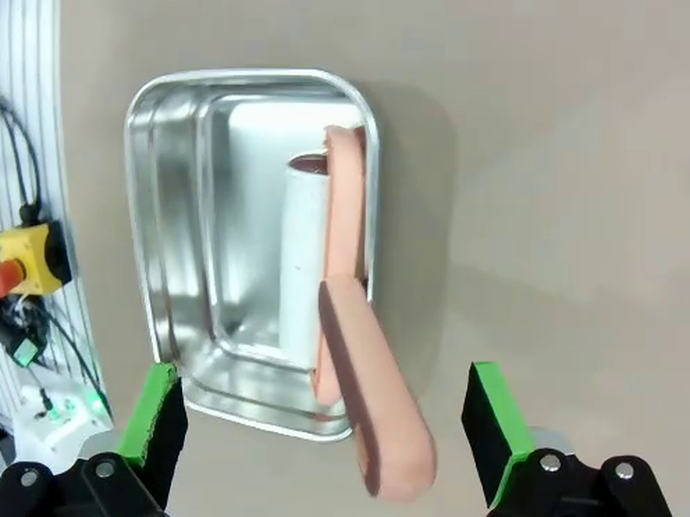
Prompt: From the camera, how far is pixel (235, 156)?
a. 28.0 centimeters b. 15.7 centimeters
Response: a

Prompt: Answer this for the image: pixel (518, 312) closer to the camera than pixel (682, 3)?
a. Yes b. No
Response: b

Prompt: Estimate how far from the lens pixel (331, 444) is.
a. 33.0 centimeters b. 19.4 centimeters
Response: a

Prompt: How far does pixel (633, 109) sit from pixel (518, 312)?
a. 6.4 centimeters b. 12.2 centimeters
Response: b

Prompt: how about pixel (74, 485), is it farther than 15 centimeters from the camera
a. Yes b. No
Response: b

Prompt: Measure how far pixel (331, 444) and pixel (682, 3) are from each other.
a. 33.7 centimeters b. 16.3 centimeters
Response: a

